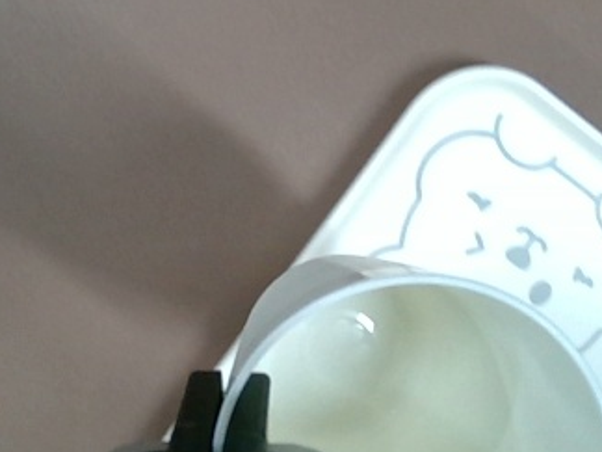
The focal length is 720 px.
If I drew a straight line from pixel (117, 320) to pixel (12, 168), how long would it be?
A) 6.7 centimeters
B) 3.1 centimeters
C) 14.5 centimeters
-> A
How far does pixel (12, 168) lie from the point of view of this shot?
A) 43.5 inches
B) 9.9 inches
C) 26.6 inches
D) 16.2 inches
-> B
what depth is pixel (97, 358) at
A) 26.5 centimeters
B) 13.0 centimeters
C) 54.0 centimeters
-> A
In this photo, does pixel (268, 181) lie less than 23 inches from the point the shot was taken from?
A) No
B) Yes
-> B
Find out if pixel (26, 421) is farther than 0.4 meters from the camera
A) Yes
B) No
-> B
